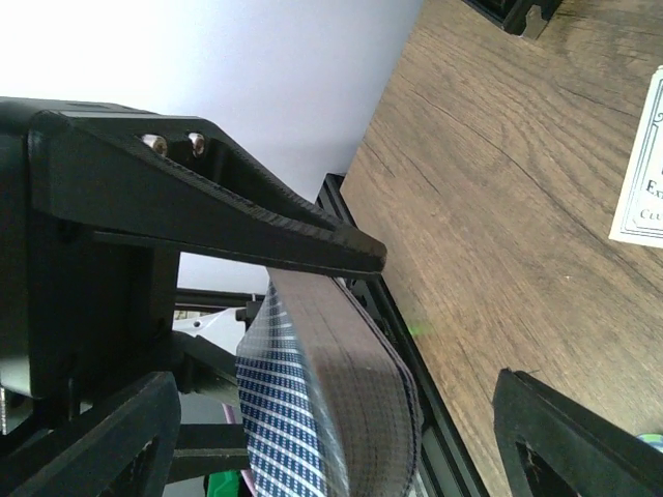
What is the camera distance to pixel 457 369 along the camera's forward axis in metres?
0.335

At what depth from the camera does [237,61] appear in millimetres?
494

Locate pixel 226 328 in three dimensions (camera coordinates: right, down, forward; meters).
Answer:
(-0.092, 0.072, 0.359)

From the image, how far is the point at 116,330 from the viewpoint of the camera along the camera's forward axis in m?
0.129

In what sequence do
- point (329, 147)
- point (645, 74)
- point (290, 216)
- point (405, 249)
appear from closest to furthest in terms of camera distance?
point (290, 216) < point (645, 74) < point (405, 249) < point (329, 147)

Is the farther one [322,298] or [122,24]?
[122,24]

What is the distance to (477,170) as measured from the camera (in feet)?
1.121

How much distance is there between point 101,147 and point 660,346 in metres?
0.260

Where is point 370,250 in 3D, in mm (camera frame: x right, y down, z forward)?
(10, 0, 102)

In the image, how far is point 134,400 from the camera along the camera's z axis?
0.076m

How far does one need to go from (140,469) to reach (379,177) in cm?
44.1

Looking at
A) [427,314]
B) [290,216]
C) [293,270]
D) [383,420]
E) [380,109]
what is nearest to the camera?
[383,420]

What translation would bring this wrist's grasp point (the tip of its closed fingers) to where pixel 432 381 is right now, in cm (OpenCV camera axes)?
(9.1, 8.6, 26.9)

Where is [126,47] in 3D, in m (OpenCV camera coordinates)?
(-0.229, -0.228, 0.453)

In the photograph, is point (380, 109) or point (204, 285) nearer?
point (380, 109)

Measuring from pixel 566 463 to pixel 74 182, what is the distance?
0.104 meters

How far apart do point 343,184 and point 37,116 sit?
1.666 feet

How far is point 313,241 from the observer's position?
9.4 cm

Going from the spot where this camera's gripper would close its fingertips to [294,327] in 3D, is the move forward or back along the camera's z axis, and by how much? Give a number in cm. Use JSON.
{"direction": "back", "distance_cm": 2.3}

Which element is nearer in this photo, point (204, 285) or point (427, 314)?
point (427, 314)

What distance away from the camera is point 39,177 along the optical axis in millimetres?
80

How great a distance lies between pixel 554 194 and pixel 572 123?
0.048 meters

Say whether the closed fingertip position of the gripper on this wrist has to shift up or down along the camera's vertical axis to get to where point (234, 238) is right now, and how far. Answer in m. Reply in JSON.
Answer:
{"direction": "up", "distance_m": 0.037}

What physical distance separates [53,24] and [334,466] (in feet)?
1.754

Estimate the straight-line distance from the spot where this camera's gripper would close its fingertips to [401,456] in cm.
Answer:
2.7

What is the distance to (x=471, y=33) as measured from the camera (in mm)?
369

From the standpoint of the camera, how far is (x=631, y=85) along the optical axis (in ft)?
0.775
